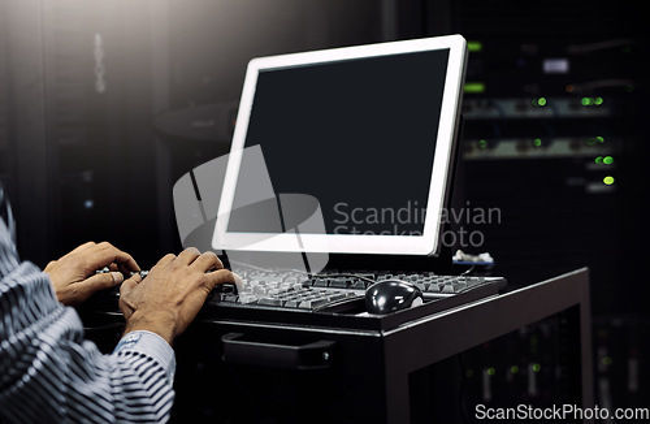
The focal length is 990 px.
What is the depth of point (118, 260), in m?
1.46
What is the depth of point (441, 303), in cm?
122.9
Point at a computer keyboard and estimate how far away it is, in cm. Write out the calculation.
Position in the image: (338, 288)
Endpoints: (208, 298), (505, 282)
Size in the image = √((505 − 208)² + (298 − 282)²) = 297 px
True size ≈ 38.4 cm
Depth = focal length × true size / size in the image = 990 × 38.4 / 297 = 128.0 cm
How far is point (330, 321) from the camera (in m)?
1.15
